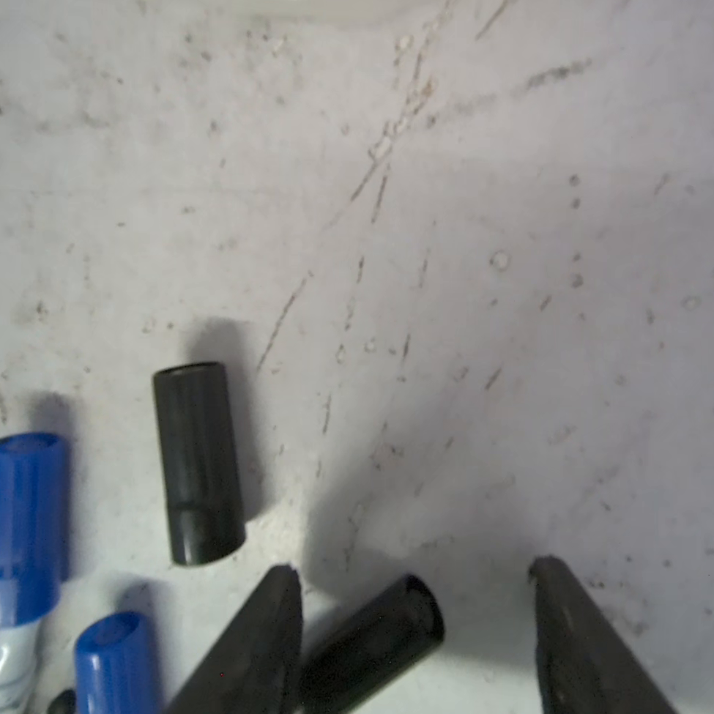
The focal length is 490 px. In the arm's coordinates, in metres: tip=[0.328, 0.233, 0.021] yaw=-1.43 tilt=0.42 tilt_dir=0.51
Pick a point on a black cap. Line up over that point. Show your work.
Black cap: pixel (370, 647)
Spot straight below the gripper: (407, 575)
Gap right in the picture ≈ -0.007 m
Gap up in the picture ≈ -0.011 m
Picture right, in the arm's axes = (cos(yaw), sin(yaw)) = (cos(-1.43), sin(-1.43)) = (0.140, -0.990)
Picture up, in the arm's axes = (-sin(yaw), cos(yaw)) = (0.990, 0.140)
Move = gap right × picture right + gap up × picture up = -0.007 × (0.140, -0.990) + (-0.011) × (0.990, 0.140) = (-0.012, 0.005) m
Goal = tip + move = (0.328, 0.233) + (-0.012, 0.005) = (0.316, 0.238) m
Distance to move = √((-0.012)² + 0.005²) = 0.013 m
Lined up before moving (within 0.02 m)? 0.013 < 0.02, so yes
